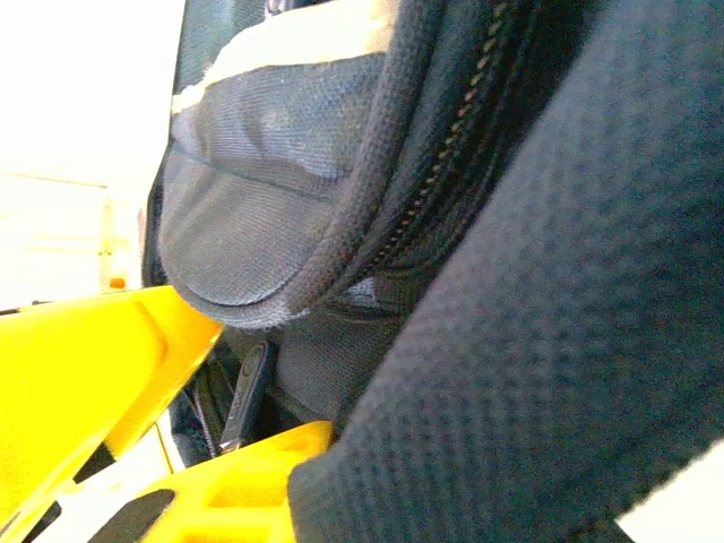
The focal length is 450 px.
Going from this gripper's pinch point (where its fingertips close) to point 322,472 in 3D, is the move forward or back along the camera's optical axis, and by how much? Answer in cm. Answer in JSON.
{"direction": "back", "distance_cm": 3.3}

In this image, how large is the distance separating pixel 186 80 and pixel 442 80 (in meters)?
0.192

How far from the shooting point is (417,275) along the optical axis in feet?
0.270

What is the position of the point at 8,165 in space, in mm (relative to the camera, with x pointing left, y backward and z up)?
(590, -736, 183)

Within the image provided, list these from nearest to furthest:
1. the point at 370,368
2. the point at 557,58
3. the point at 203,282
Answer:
the point at 557,58, the point at 370,368, the point at 203,282

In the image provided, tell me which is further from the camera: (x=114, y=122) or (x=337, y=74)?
(x=114, y=122)

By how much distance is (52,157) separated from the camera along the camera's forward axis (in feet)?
2.409

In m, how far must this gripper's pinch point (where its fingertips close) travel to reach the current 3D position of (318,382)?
0.019

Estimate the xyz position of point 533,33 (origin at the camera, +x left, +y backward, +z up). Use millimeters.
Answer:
(-26, -66, 36)

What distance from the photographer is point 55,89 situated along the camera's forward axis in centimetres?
59.0

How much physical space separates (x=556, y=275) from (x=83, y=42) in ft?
2.150

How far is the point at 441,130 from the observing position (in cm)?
7.1

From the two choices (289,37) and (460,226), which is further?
(289,37)

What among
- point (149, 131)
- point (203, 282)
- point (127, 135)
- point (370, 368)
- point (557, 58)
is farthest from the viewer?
point (127, 135)

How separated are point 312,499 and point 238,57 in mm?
125

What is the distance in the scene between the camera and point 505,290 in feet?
0.161

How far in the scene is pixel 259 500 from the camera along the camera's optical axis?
0.232 ft

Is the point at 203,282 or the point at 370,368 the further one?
the point at 203,282

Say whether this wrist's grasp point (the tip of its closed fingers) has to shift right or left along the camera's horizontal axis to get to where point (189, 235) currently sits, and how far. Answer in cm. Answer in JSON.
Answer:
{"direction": "left", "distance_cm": 5.4}

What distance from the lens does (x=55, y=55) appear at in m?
0.537

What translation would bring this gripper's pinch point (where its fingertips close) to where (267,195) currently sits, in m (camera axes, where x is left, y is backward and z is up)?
(0.024, -0.019, 0.056)

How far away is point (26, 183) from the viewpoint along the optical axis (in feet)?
2.480

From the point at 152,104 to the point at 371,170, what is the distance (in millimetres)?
535

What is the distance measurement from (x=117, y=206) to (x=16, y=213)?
0.245m

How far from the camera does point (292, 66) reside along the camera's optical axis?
10.8cm

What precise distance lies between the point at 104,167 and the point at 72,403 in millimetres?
842

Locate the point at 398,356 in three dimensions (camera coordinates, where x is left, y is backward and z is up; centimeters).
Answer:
(-0.5, -6.0, -1.1)
